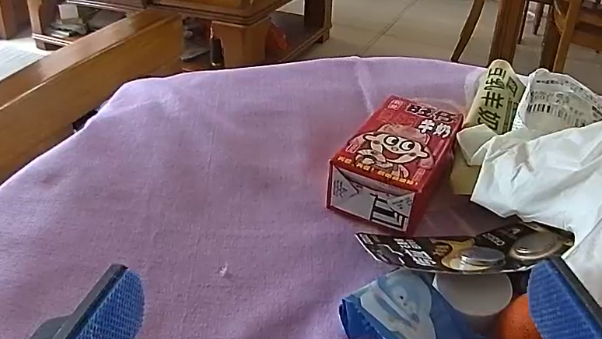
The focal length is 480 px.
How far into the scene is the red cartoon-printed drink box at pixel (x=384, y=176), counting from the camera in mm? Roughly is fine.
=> 234 mm
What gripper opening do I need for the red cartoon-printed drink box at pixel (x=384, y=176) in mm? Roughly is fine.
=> 53 mm
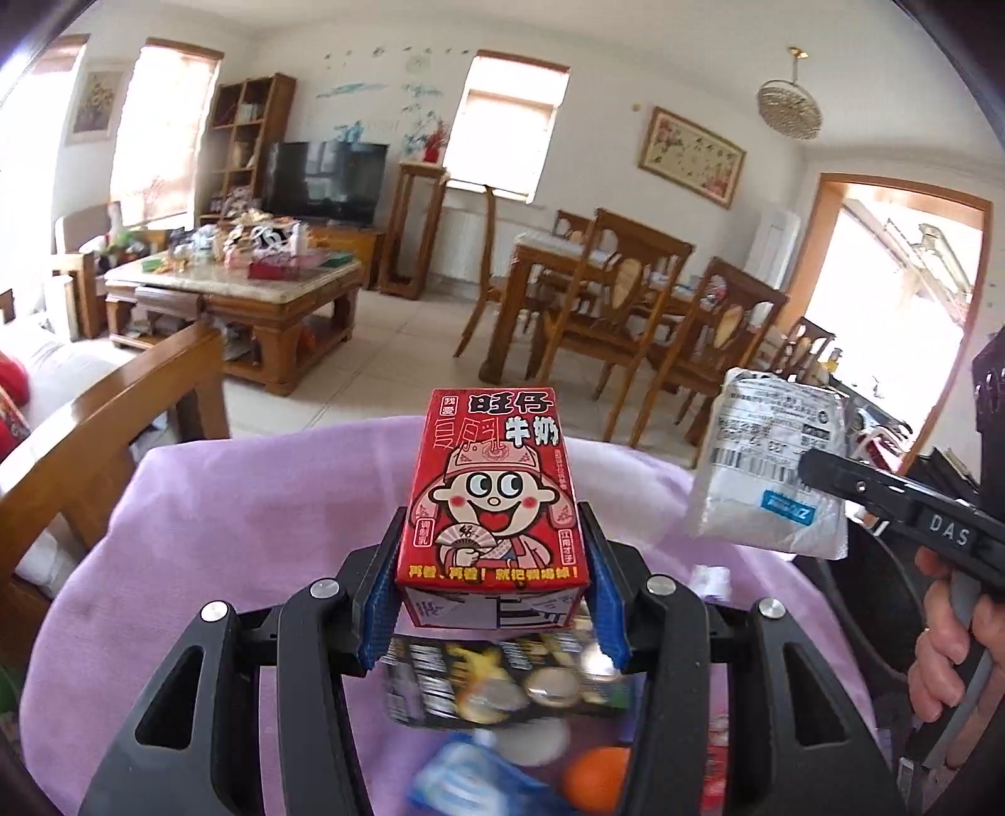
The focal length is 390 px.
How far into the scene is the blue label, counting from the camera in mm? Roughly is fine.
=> 143 mm
